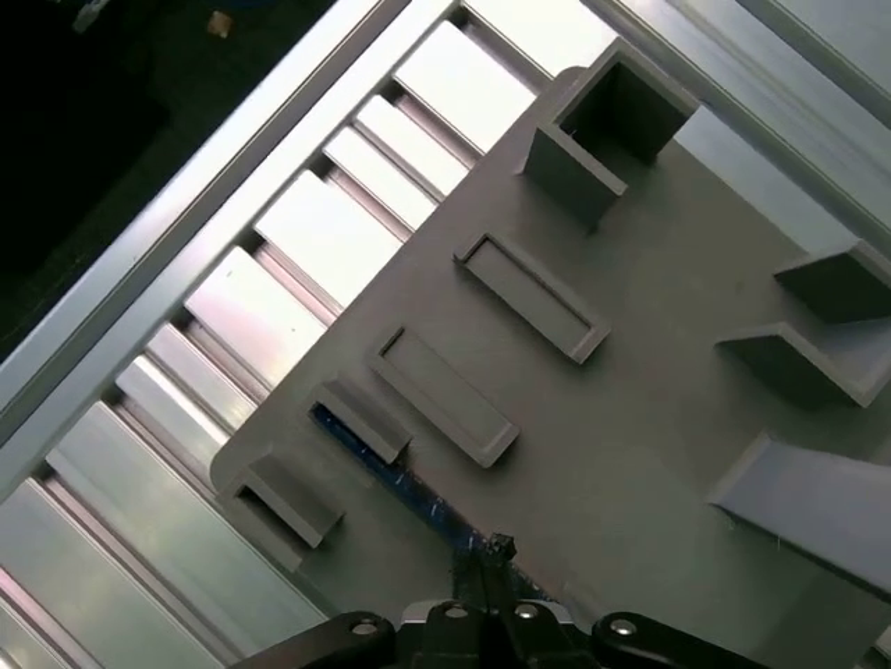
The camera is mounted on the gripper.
Q1. For the grey fixture block at (404, 361), is its width over 4cm?
A1. no

Q2. So how long's the grey fixture block at (404, 361) in centimeters? Digits only.
A2. 5.5

Q3. What is the distance between the camera and the grey fixture block at (404, 361) in centimeters? Digits only.
A3. 19.1

